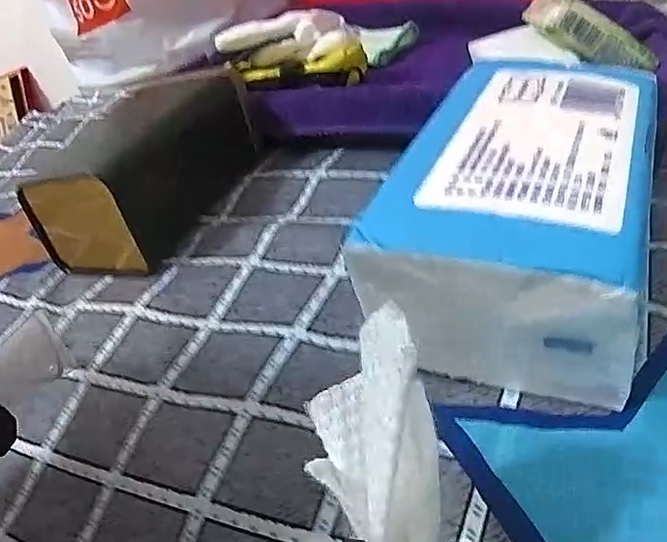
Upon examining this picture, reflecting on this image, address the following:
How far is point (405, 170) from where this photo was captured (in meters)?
0.203

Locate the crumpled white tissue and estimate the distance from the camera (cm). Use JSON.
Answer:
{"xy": [390, 457], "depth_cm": 12.2}

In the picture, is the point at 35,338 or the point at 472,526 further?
the point at 35,338

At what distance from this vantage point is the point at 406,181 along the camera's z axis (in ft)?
0.647

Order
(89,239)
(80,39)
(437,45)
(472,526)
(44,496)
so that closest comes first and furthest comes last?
1. (472,526)
2. (44,496)
3. (89,239)
4. (437,45)
5. (80,39)

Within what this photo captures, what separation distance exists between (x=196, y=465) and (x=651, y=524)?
148mm

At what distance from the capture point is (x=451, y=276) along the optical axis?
167 mm

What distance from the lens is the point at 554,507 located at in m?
0.151

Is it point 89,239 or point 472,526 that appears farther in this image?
point 89,239

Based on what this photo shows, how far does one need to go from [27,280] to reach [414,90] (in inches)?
9.60

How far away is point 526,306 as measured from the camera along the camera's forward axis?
0.529 ft

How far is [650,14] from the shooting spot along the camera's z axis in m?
0.384

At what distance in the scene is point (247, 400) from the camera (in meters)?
0.211

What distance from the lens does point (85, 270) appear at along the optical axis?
315 mm

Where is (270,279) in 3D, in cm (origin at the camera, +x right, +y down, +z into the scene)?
(-2.8, 0.3, 26.5)

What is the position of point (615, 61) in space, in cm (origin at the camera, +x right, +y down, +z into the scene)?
(15.8, -13.2, 31.0)

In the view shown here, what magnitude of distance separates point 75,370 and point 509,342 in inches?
7.37

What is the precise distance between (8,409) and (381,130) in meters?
0.232
